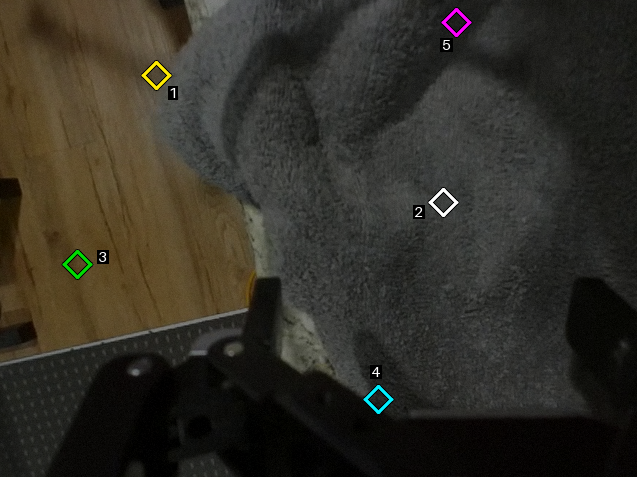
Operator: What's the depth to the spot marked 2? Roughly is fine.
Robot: It's 243 millimeters away.
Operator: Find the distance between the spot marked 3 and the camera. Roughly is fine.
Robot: Roughly 1185 millimeters from the viewpoint.
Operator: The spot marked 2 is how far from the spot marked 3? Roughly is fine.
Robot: Best guess: 1113 millimeters.
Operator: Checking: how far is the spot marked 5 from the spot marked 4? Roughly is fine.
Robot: The distance is about 172 millimeters.
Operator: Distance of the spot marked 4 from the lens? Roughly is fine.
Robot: I'd say 254 millimeters.
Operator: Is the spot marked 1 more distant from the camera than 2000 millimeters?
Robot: Nope
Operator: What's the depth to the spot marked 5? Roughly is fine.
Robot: Approximately 217 millimeters.
